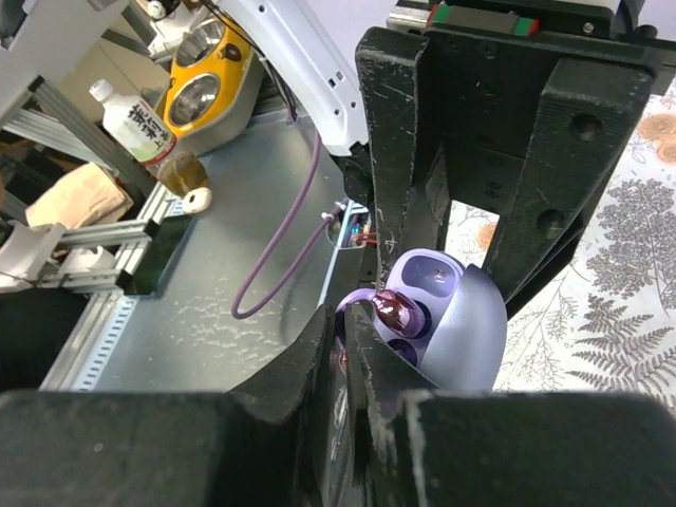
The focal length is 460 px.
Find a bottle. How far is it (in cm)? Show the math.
Position in the image: (132, 121)
Edges: (136, 158), (167, 128)
Size in pixels = sqrt((167 - 136)^2 + (158 - 128)^2) = 43 px
Physical size ≈ 7.0 cm
Distance from the camera = focal length * physical size / size in pixels = 460 * 7.0 / 43 = 74.9 cm
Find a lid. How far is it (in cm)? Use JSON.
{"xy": [100, 89], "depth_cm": 66.8}
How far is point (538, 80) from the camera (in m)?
0.126
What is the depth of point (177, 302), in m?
0.678
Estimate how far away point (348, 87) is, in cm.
43.3
